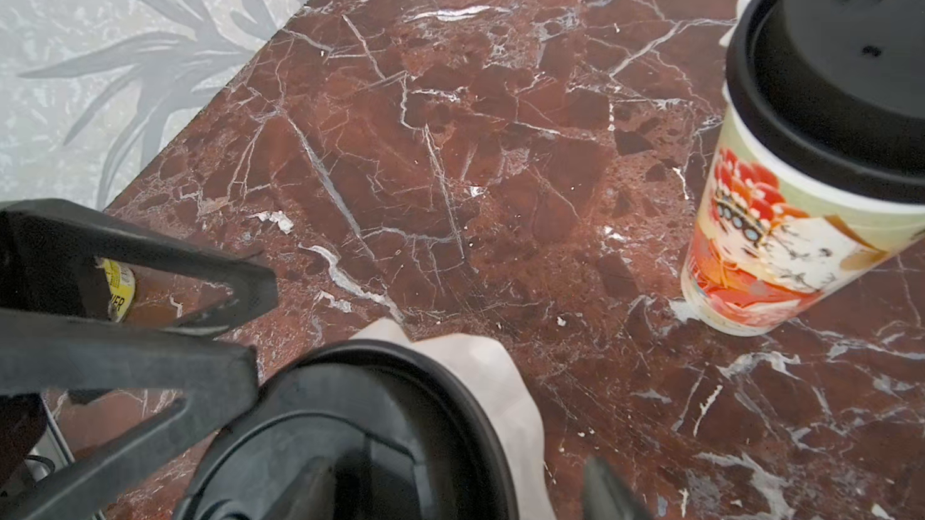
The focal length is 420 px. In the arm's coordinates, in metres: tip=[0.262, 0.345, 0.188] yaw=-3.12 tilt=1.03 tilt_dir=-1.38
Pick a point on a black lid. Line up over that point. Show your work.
Black lid: at (902, 86)
Where the gripper would land: (457, 476)
Error right in the picture ≈ 0.117 m
Error up in the picture ≈ 0.079 m
Picture right, in the arm's axes = (cos(yaw), sin(yaw)) = (cos(-3.12), sin(-3.12)) = (-1.000, -0.022)
Picture up, in the arm's axes = (-sin(yaw), cos(yaw)) = (0.022, -1.000)
Move = error right · picture right + error up · picture up = 0.117 · (-1.000, -0.022) + 0.079 · (0.022, -1.000) = (-0.115, -0.082) m
Goal = tip + move = (0.262, 0.345) + (-0.115, -0.082) = (0.147, 0.263) m
Distance to move = √((-0.115)² + (-0.082)²) = 0.141 m
Lined up already (within 0.02 m)? 0.141 ≥ 0.02, so no
